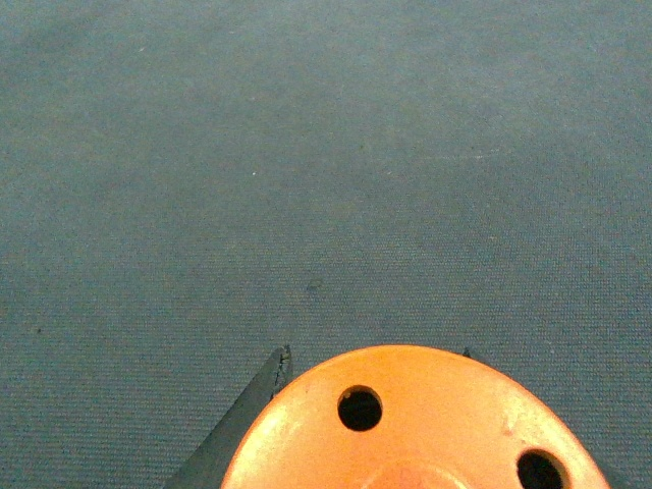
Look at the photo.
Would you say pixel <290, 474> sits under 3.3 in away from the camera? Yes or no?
yes
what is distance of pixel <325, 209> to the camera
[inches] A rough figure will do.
about 11 in
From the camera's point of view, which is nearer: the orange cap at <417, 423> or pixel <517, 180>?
the orange cap at <417, 423>
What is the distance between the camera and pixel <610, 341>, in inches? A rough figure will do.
about 8 in
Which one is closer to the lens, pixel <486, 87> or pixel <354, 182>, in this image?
pixel <354, 182>
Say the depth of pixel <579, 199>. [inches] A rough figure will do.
about 10 in
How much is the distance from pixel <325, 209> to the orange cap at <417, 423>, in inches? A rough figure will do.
about 9 in
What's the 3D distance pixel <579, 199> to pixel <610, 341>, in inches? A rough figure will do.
about 4 in
